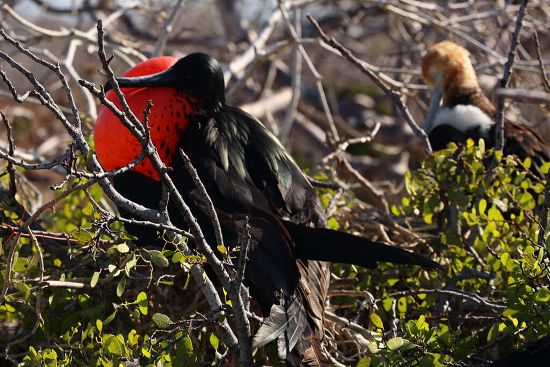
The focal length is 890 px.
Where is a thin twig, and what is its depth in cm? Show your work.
Position in the image: (378, 83)
Endpoints: (308, 14), (432, 151)
Size in the image = √((432 − 308)² + (151 − 14)²) = 185 px
Actual size ≈ 32.0 cm
Distance = focal length × actual size / size in the image = 890 × 32.0 / 185 = 153.9 cm
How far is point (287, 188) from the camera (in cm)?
141.9
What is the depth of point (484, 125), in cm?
190.5
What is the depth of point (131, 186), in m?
1.436
